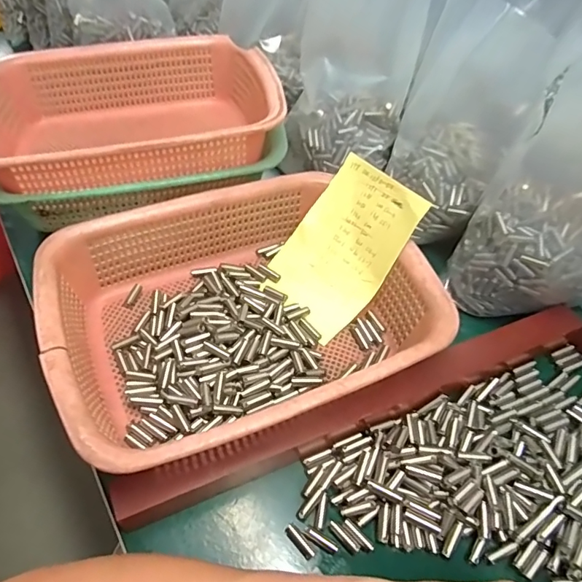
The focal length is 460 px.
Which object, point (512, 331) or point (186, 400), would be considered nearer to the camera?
point (186, 400)

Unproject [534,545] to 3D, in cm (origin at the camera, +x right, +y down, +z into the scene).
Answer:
(16.4, 17.3, 32.2)

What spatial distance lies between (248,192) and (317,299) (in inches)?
4.66

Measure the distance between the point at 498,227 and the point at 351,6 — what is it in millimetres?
270

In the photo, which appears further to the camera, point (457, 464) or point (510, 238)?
point (510, 238)

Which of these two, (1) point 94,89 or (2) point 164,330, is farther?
(1) point 94,89

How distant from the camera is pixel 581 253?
389 mm

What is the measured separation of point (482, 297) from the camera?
0.43 m

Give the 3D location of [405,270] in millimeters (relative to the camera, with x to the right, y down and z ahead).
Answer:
(94, -17, 397)

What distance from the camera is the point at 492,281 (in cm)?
41.7

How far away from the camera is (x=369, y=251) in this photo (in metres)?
0.42

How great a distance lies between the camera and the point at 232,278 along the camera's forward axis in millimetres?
442

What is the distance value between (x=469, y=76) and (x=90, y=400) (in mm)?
409

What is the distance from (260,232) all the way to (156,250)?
10.7 cm

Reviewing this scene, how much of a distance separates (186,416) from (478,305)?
0.925 ft

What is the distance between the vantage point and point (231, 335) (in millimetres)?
390

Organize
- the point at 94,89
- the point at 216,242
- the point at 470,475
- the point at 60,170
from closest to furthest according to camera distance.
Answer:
the point at 470,475
the point at 60,170
the point at 216,242
the point at 94,89

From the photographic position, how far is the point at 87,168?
1.282 ft

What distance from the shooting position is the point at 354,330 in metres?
0.42

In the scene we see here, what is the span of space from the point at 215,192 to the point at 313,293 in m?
0.13

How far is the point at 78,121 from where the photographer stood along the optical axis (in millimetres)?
530

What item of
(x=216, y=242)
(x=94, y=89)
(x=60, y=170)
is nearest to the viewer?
(x=60, y=170)

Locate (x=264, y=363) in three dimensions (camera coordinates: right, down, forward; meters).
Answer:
(-0.023, 0.061, 0.377)
